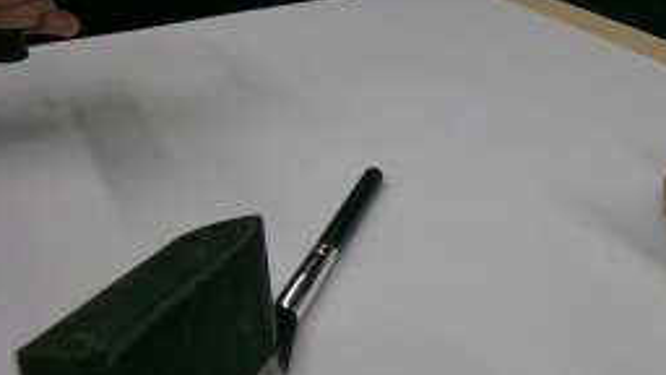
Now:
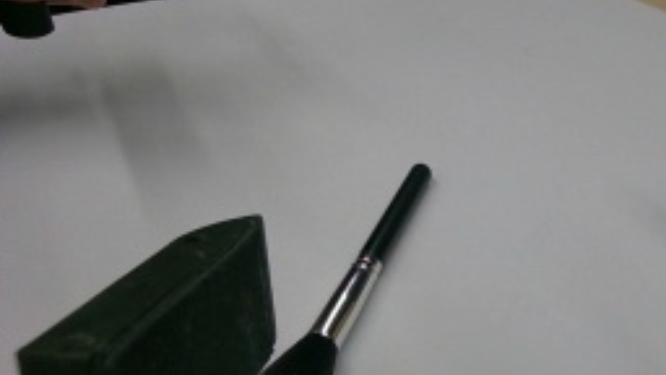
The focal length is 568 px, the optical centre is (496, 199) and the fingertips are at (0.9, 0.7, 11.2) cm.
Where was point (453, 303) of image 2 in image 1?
[402, 282]
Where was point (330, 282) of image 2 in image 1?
[291, 265]
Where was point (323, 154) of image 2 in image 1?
[284, 163]
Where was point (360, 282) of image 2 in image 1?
[317, 265]
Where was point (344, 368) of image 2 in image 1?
[304, 336]
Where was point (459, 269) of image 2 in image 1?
[407, 254]
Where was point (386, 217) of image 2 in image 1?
[341, 213]
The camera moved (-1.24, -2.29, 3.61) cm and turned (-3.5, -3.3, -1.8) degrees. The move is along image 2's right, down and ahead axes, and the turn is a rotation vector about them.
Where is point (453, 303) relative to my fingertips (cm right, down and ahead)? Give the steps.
Match in image 1: (402, 282)
Lens distortion: small
Without the rotation = (402, 282) rotated by (3.5, 3.3, 1.8) degrees = (434, 244)
Parallax in y = 244 - 303 = -59 px
Pixels from centre = 244 - 199 = 45 px
Depth = (focal length * move down - pixels from centre * move ahead) / parallax = (568 * (-2.29) - 45 * 3.61) / (-59) = (-1300.72 - 162.45) / (-59) = -1463.17 / (-59) = 24.8 cm
Right of the camera = (x - centre x) * depth / focal length = (453 - 496) * 24.8 / 568 = -1.9 cm
Down from the camera = (y - centre y) * depth / focal length = (303 - 199) * 24.8 / 568 = 4.5 cm
Offset = (right, down, depth) - fingertips = (-1.9, 4.5, 24.8) - (0.9, 0.7, 11.2) = (-2.8, 3.8, 13.6) cm
Is that point where the fingertips would close? no
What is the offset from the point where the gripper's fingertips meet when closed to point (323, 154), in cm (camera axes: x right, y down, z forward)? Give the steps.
Match in image 1: (284, 163)
Lens distortion: small
Without the rotation = (284, 163) rotated by (3.5, 3.3, 1.8) degrees = (321, 123)
Parallax in y = 123 - 154 = -31 px
Pixels from centre = 123 - 199 = -76 px
Depth = (focal length * move down - pixels from centre * move ahead) / parallax = (568 * (-2.29) - (-76) * 3.61) / (-31) = (-1300.72 - (-274.36)) / (-31) = -1026.36 / (-31) = 33.1 cm
Right of the camera = (x - centre x) * depth / focal length = (323 - 496) * 33.1 / 568 = -10.1 cm
Down from the camera = (y - centre y) * depth / focal length = (154 - 199) * 33.1 / 568 = -2.6 cm
Offset = (right, down, depth) - fingertips = (-10.1, -2.6, 33.1) - (0.9, 0.7, 11.2) = (-11.0, -3.3, 21.9) cm
Is that point where the fingertips would close? no
